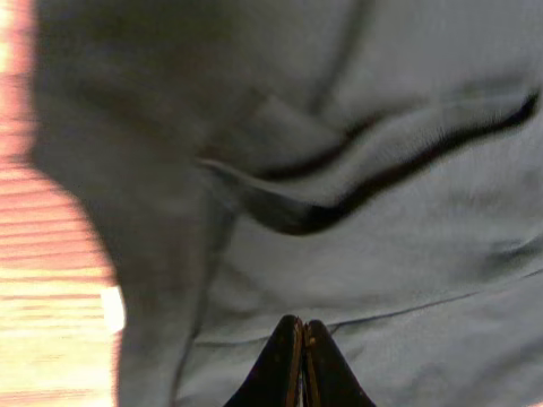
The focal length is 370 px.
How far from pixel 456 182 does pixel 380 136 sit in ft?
0.154

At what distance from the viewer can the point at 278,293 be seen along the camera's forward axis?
18.3 cm

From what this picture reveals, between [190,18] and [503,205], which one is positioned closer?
[190,18]

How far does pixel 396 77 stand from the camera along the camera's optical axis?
0.149 meters

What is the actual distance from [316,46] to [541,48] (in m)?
0.099

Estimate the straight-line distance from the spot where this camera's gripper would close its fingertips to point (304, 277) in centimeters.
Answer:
8.7

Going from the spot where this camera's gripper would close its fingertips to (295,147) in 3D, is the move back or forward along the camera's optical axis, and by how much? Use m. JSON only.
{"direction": "forward", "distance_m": 0.062}

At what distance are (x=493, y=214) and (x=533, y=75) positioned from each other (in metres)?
0.068

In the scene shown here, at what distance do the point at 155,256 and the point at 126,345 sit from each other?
55 mm

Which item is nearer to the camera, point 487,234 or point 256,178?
point 256,178

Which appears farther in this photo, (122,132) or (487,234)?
(487,234)

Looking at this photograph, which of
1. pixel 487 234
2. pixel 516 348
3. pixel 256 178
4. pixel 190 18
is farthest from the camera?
pixel 516 348

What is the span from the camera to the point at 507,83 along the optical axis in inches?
6.01

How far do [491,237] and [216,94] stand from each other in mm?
154

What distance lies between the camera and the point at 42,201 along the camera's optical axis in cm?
15.8

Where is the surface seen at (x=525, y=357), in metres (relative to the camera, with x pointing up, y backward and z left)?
(-0.098, -0.217, -0.161)

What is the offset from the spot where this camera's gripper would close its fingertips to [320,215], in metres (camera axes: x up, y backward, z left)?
(0.028, -0.074, -0.015)

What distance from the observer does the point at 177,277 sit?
0.176 meters

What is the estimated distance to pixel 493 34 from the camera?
14.5 cm

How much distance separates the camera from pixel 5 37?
0.135m

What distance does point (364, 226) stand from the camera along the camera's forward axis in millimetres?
174

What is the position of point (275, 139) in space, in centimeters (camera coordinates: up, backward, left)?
(2.7, -15.5, -0.2)

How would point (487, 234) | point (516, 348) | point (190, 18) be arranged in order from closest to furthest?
point (190, 18)
point (487, 234)
point (516, 348)

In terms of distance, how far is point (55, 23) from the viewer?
13.4cm

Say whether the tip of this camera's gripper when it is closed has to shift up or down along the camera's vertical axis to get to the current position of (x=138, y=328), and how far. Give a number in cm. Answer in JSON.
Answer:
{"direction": "down", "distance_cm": 2.7}

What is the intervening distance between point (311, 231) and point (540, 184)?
0.119 meters

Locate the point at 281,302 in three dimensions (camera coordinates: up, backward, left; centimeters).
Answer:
(-5.0, -18.5, -0.5)
